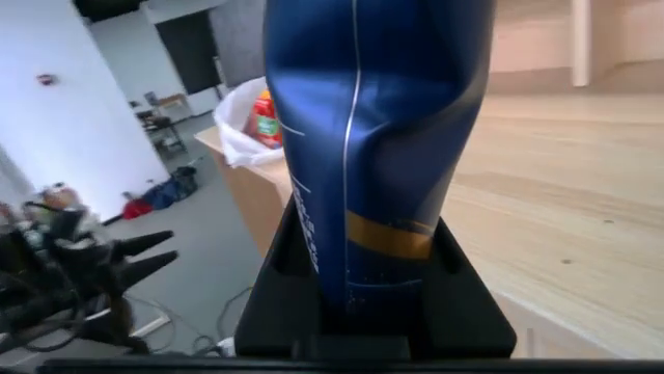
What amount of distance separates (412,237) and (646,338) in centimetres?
19.2

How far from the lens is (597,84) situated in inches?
16.97

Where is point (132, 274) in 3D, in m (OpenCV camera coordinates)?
(-0.305, 0.135, 0.523)

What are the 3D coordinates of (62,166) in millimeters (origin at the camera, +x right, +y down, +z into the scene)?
(-2352, -177, 2981)

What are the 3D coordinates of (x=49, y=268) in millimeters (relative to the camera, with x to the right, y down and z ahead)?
(-389, 112, 469)

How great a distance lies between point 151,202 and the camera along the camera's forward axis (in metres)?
3.22

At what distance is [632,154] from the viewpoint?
0.955 ft

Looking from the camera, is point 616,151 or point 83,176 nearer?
point 616,151

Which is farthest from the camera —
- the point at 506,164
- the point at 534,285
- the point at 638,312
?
the point at 506,164

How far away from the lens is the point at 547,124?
1.273ft

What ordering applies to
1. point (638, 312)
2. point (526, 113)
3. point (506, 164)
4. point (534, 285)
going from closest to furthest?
point (638, 312) < point (534, 285) < point (506, 164) < point (526, 113)

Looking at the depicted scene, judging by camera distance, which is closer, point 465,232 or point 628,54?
point 465,232

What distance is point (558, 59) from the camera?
1.778ft

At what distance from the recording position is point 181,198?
3.27 metres

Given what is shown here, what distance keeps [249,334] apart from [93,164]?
3632 mm

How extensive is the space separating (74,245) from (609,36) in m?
0.83

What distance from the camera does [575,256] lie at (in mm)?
225

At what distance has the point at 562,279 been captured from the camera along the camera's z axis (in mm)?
214

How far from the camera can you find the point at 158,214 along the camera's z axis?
10.298 feet

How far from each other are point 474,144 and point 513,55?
1.030 ft

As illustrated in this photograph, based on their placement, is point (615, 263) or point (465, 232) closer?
point (615, 263)

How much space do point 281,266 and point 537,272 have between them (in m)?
0.21
